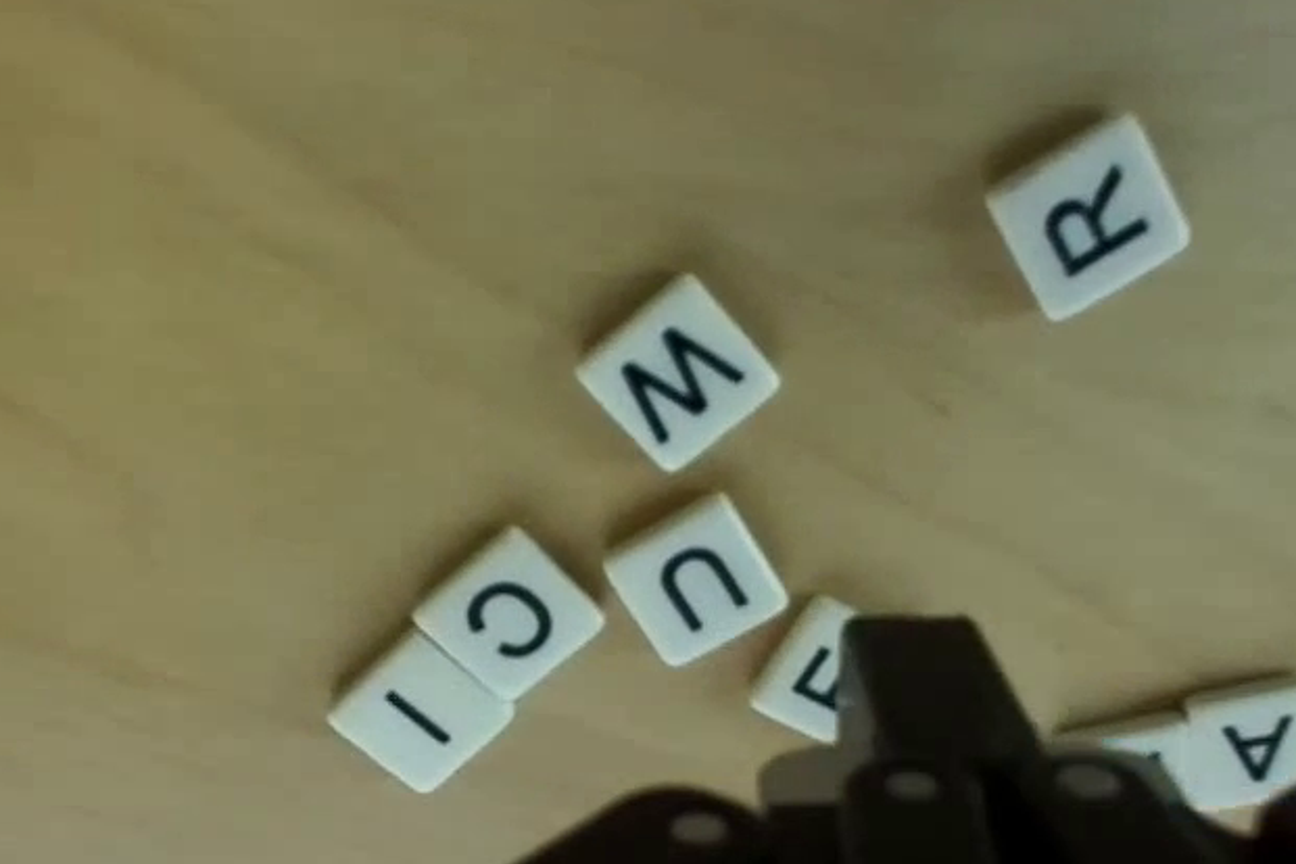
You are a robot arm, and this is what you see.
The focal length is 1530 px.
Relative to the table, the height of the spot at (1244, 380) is 0.0 centimeters.
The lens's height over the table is 18.1 centimeters.
